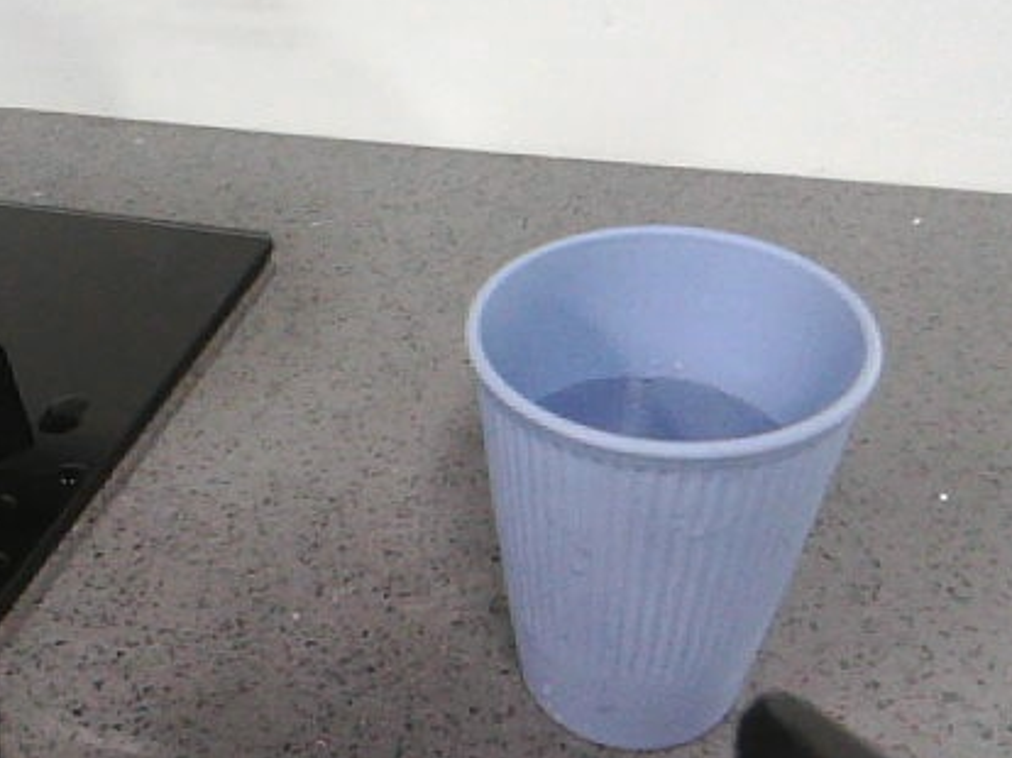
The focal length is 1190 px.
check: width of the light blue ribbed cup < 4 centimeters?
No.
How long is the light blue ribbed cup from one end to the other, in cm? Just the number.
11.6
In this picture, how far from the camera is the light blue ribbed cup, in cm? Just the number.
23.4
